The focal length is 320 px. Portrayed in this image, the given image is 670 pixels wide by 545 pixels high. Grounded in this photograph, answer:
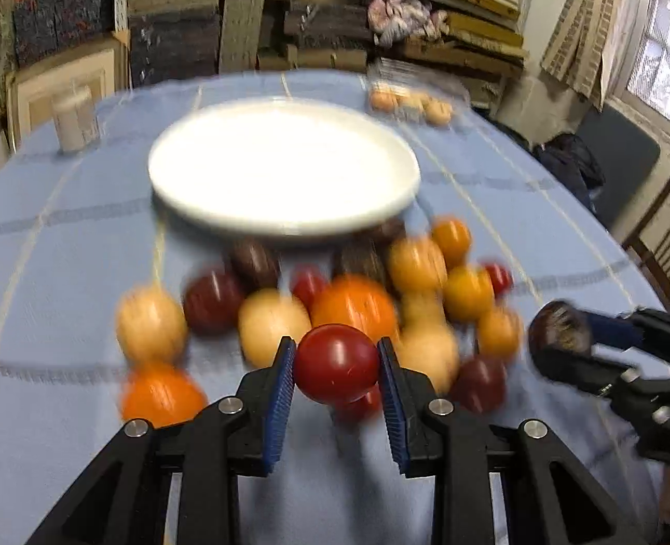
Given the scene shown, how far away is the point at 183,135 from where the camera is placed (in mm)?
288

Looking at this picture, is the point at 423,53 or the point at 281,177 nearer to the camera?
the point at 281,177

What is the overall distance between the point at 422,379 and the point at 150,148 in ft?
1.266

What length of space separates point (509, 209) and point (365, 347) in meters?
0.311

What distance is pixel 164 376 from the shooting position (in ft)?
0.421

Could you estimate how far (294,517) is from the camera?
0.404 ft

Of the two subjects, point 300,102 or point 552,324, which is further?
point 300,102

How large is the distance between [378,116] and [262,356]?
42.4cm

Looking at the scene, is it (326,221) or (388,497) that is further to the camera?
(326,221)

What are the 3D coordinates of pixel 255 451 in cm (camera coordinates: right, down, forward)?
(-1.9, 4.3, 6.6)

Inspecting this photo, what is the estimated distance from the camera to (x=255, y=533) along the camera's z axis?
0.374 ft

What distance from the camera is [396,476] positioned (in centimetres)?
14.3

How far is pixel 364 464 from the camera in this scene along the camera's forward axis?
0.482 ft

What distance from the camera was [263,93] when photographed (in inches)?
18.73

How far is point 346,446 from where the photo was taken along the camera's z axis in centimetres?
15.3

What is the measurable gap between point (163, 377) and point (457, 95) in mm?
541

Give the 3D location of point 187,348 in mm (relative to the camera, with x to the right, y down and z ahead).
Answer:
(-89, 46, 176)

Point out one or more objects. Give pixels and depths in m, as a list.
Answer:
- glossy red tomato [337,362]: 0.105 m
